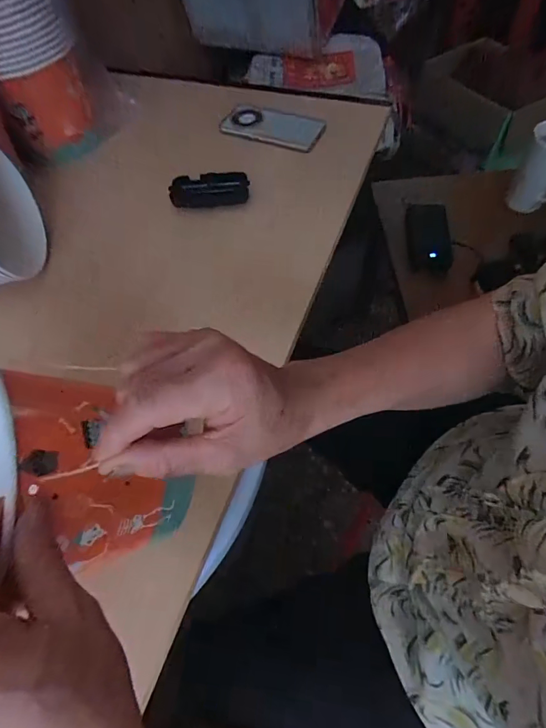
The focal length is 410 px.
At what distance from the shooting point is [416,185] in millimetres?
863

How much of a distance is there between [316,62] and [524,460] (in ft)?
3.62

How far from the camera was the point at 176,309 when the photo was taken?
1.00 meters

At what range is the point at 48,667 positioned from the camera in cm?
15.8

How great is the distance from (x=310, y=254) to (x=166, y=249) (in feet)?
1.21

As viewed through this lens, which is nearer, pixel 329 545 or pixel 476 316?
pixel 476 316

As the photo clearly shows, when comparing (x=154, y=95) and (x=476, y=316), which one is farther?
(x=154, y=95)

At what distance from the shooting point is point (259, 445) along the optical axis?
22.6cm

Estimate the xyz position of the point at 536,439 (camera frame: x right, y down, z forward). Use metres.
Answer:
(0.176, 0.050, 0.273)

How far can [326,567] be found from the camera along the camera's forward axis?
534 millimetres

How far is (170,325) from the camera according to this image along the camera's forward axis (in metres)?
1.01

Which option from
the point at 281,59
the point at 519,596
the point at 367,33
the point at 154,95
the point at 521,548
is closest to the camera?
the point at 519,596

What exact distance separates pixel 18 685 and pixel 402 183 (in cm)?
93.6

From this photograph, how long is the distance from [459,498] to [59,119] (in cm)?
75.3

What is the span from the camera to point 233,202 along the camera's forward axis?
598mm

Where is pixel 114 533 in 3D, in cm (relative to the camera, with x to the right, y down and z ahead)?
(-10.5, 11.2, 27.0)

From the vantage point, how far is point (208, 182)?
1.932 feet

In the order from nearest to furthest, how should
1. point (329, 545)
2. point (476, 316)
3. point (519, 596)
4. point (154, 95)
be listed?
1. point (519, 596)
2. point (476, 316)
3. point (329, 545)
4. point (154, 95)

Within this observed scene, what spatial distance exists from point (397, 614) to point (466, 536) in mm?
118

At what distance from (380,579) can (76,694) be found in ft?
1.06

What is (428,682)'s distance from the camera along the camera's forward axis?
349mm

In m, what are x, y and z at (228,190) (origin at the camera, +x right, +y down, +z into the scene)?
(-0.064, -0.250, 0.587)

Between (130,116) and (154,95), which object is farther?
(154,95)
